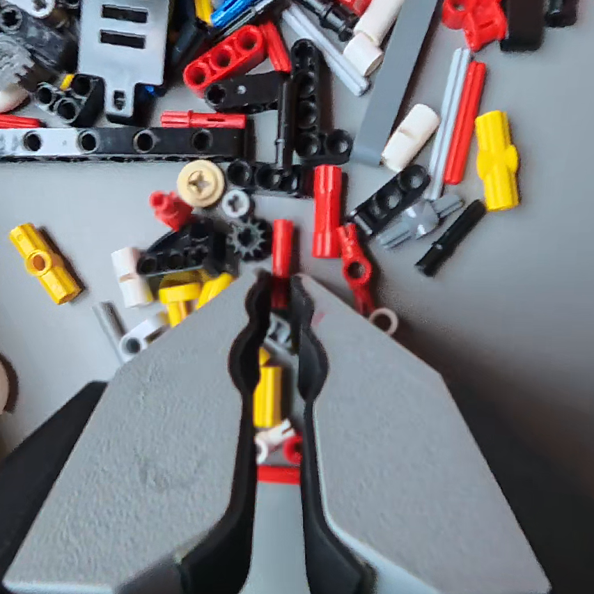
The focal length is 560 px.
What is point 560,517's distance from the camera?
0.236 ft

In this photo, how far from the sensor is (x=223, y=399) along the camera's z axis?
9.1cm

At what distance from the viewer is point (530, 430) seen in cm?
15.2

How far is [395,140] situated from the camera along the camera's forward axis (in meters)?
0.148

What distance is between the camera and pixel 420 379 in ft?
0.316

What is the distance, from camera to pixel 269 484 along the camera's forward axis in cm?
15.7

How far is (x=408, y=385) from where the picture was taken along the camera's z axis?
95 mm

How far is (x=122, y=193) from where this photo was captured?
16.3 cm
